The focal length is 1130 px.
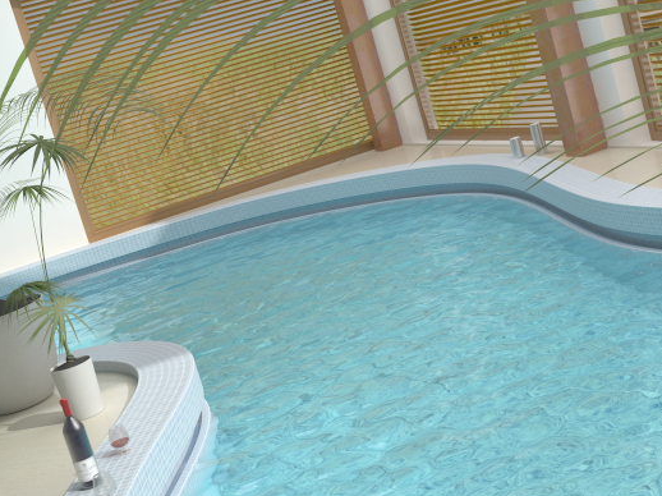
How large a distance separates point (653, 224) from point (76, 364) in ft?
12.6

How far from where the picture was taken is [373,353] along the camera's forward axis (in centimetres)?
731

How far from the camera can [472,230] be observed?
10014mm

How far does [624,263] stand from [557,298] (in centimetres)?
65

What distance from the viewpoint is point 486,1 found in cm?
1281

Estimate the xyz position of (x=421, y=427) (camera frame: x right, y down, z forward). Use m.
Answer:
(0.46, 0.92, 5.83)

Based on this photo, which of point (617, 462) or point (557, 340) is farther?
point (557, 340)

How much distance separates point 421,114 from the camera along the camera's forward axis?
1493 cm

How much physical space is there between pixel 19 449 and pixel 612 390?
132 inches

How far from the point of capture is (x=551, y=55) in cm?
1039

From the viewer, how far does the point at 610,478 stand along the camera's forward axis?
466 cm

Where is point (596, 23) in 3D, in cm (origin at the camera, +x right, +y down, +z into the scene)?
(240, -203, 1007)

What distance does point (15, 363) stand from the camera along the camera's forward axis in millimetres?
7291

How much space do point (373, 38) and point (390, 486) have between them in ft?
34.4

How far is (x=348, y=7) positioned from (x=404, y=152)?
2120 mm

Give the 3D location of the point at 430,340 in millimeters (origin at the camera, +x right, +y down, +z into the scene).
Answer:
(632, 587, 7222)

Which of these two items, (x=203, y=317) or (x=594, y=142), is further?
(x=594, y=142)

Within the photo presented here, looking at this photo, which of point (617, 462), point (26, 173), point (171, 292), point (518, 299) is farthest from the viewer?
point (26, 173)

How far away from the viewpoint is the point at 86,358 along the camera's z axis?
6.93m

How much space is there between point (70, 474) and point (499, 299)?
3122 millimetres

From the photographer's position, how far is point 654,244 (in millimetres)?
7797

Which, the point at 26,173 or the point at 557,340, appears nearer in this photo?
the point at 557,340

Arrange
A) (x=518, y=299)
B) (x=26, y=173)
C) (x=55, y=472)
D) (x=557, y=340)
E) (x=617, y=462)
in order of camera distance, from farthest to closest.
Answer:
(x=26, y=173) → (x=518, y=299) → (x=557, y=340) → (x=55, y=472) → (x=617, y=462)
